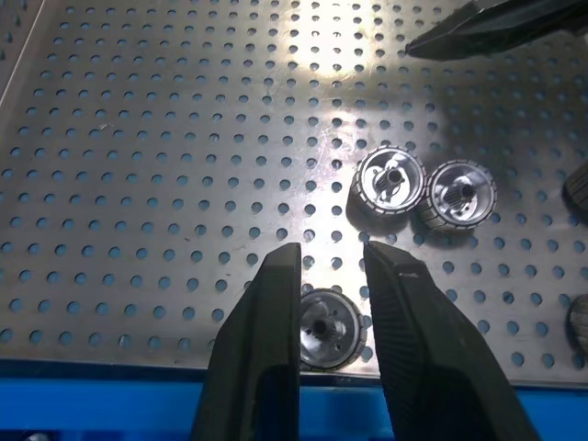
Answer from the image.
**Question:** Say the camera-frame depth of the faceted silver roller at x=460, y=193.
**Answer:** roughly 18.7 cm

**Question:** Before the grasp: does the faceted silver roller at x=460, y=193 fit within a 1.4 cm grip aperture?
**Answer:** no

